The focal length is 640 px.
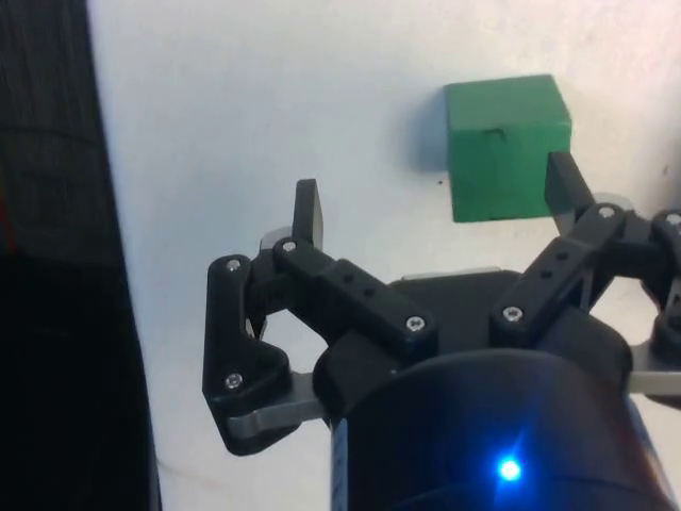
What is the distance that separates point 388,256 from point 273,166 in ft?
0.28

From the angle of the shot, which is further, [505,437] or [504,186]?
[504,186]

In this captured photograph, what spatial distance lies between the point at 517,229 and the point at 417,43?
0.12 meters

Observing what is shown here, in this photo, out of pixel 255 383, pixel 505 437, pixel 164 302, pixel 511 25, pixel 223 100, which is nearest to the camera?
pixel 505 437

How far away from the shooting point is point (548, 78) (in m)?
0.30

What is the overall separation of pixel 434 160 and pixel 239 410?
226 mm

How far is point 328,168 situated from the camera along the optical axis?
34.7 centimetres

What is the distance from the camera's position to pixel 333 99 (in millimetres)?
322

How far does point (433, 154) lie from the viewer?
338mm

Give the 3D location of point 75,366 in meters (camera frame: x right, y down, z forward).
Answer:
(-0.529, 0.197, 1.289)

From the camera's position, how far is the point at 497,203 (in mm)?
296

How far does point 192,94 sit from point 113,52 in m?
0.04

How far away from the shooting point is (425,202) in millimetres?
357

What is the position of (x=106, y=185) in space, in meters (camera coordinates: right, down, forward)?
(-0.481, -0.166, 1.328)

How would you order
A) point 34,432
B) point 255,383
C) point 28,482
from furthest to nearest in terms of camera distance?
point 34,432, point 28,482, point 255,383

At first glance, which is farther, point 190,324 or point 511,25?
point 190,324

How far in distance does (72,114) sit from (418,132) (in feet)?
3.49

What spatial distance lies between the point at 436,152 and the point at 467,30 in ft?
0.21

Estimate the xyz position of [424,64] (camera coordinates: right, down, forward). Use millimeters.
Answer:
(39, -96, 308)

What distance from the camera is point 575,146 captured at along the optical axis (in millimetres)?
330

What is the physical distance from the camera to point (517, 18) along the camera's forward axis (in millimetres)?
293

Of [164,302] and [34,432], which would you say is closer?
[164,302]

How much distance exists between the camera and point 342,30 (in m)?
0.30
